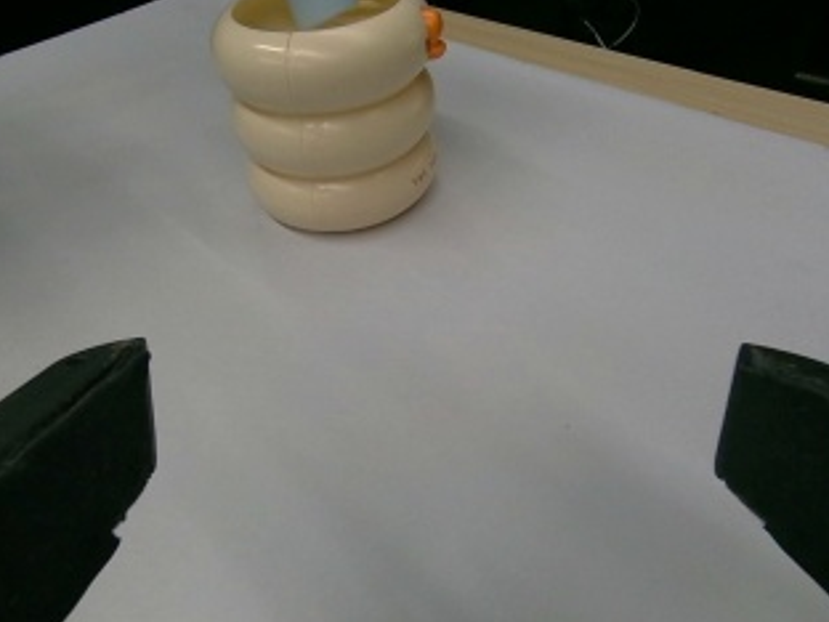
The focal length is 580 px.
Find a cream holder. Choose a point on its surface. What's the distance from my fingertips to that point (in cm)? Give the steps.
Where the fingertips would meet: at (422, 347), depth ≈ 11.2 cm
Cream holder: at (328, 83), depth ≈ 23.8 cm
Ahead = object depth - fingertip depth = 23.8 - 11.2 = 12.6 cm
Right of the fingertips ≈ -2.9 cm
Down from the fingertips ≈ -10.1 cm
Straight-line distance = √(ahead² + right² + down²) = √(12.6² + (-2.9)² + (-10.1)²) = 16.4 cm
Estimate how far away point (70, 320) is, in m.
0.275
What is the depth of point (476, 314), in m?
0.251
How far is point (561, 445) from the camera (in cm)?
20.3
